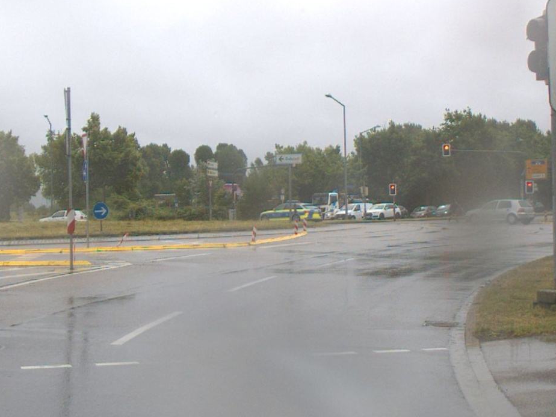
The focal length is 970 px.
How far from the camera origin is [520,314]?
40.2 ft

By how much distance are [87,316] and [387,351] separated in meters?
11.8

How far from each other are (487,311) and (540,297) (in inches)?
35.5

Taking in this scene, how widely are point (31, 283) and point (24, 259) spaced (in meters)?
6.77

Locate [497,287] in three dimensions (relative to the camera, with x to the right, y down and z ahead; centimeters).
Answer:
(337, 116, 1509)

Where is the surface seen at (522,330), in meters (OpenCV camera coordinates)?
(2.74, 1.31, 11.06)

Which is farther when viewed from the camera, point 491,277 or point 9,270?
point 9,270

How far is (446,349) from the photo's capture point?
33.7 feet

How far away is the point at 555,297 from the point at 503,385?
4.63 m

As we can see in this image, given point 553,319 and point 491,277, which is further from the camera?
point 491,277

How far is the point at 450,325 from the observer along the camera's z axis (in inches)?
485

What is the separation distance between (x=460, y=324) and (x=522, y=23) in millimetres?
4711

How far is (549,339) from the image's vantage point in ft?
36.6

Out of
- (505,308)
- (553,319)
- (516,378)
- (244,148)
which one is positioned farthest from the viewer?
(244,148)

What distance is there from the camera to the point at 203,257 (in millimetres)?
24063

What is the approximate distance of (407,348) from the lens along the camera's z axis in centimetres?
1013

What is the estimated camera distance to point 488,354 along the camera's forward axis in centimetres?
993

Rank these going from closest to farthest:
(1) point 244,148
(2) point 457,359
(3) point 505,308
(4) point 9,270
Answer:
(2) point 457,359 → (3) point 505,308 → (4) point 9,270 → (1) point 244,148

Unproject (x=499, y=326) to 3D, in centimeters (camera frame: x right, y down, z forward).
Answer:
(254, 129, 1127)

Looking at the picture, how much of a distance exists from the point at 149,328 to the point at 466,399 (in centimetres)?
490

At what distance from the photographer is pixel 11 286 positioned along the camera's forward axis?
16603 millimetres

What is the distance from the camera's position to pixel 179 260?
23.2 meters

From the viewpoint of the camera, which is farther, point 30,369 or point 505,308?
point 505,308
